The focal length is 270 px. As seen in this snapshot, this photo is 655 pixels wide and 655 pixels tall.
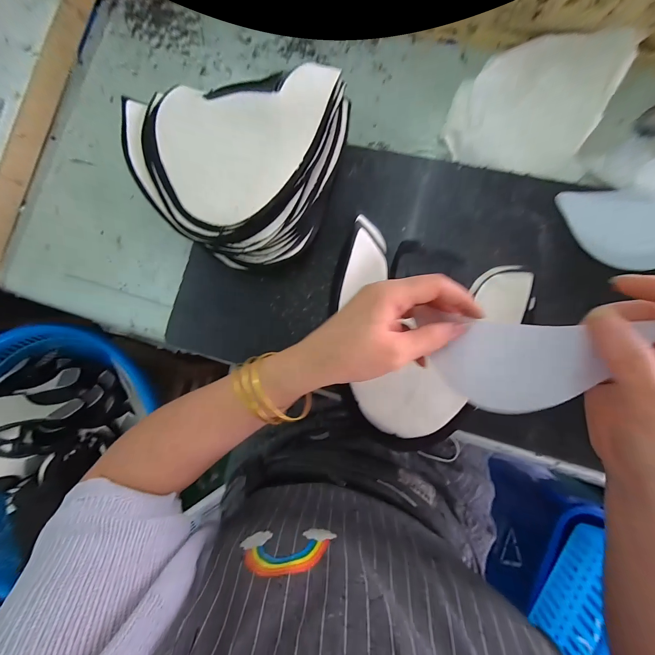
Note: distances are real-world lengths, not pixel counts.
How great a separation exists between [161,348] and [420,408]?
60.6cm

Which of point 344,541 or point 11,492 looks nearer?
point 344,541

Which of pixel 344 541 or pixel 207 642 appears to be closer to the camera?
pixel 207 642

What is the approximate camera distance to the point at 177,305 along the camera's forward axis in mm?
344

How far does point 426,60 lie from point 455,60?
38 millimetres

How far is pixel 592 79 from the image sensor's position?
329 millimetres

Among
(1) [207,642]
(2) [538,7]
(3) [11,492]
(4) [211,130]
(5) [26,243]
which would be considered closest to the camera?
(1) [207,642]

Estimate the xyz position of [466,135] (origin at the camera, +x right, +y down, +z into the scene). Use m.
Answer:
(0.175, -0.242, 0.346)

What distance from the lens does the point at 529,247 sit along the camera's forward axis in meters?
0.303

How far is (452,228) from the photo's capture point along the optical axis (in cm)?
31.6

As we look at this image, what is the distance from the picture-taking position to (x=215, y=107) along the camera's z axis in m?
0.285

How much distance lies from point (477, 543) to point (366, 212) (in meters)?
0.448

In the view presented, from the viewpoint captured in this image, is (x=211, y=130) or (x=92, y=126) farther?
(x=92, y=126)

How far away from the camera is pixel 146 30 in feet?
1.431

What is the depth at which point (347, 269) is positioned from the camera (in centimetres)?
30.6

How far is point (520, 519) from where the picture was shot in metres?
0.845

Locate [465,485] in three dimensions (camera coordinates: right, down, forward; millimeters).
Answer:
(187, 214, 372)

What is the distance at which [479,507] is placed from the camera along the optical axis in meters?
0.378

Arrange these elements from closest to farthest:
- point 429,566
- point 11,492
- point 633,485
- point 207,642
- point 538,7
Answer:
point 207,642, point 633,485, point 429,566, point 538,7, point 11,492

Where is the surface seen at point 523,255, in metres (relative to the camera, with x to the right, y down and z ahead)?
(0.216, -0.080, 0.303)

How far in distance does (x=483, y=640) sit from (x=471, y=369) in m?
0.165

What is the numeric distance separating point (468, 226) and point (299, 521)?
13.37 inches

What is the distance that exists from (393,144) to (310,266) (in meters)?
0.209
